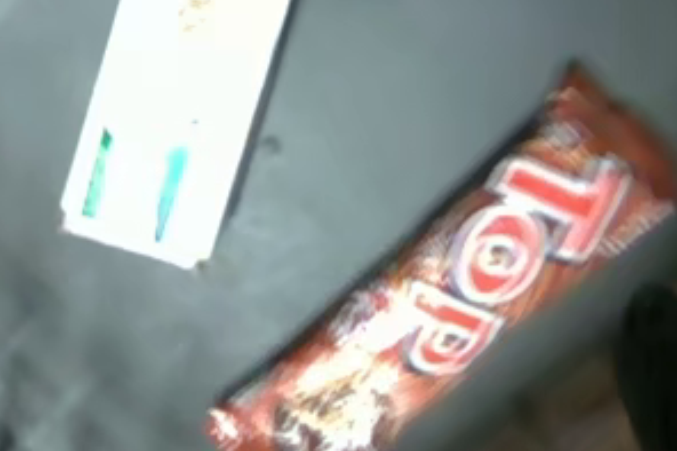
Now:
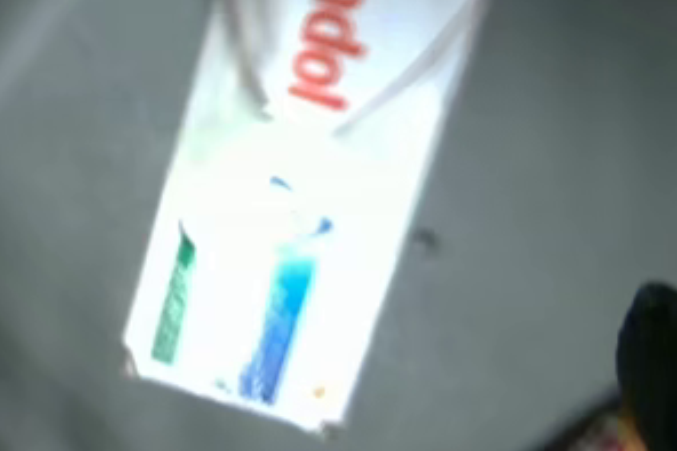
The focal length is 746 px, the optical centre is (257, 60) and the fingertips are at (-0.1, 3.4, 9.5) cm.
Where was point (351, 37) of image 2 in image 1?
out of view
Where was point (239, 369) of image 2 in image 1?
[140, 220]
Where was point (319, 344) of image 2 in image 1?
[191, 202]
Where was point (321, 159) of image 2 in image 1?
[194, 75]
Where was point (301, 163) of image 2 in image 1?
[182, 78]
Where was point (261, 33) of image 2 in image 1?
out of view
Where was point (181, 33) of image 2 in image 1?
out of view
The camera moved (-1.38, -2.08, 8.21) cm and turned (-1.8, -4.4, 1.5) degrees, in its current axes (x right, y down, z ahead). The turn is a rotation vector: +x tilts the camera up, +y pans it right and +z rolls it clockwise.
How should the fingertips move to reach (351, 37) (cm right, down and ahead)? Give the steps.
Match in image 1: out of view, so can't triangulate
Estimated depth ~ 13.3 cm
Right of the camera = (x - centre x) * depth / focal length = (351 - 257) * 13.3 / 746 = 1.7 cm
Down from the camera = (y - centre y) * depth / focal length = (37 - 60) * 13.3 / 746 = -0.4 cm
From the fingertips = (right, down, depth) - fingertips = (1.7, -0.4, 13.3) - (-0.1, 3.4, 9.5) = (1.8, -3.8, 3.8) cm
Between the fingers? no
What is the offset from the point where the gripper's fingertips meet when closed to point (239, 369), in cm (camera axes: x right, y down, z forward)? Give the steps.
Match in image 1: (140, 220)
Lens distortion: small
With the camera's turn undone = (140, 220) rotated by (1.8, 4.4, -1.5) degrees = (202, 197)
Parallax in y = 197 - 369 = -172 px
Pixels from centre = 197 - 60 = 137 px
Depth = (focal length * move down - pixels from centre * move ahead) / parallax = (746 * (-2.08) - 137 * 8.21) / (-172) = (-1551.68 - 1124.77) / (-172) = -2676.45 / (-172) = 15.6 cm
Right of the camera = (x - centre x) * depth / focal length = (239 - 257) * 15.6 / 746 = -0.4 cm
Down from the camera = (y - centre y) * depth / focal length = (369 - 60) * 15.6 / 746 = 6.5 cm
From the fingertips = (right, down, depth) - fingertips = (-0.4, 6.5, 15.6) - (-0.1, 3.4, 9.5) = (-0.3, 3.1, 6.1) cm
Between the fingers? no
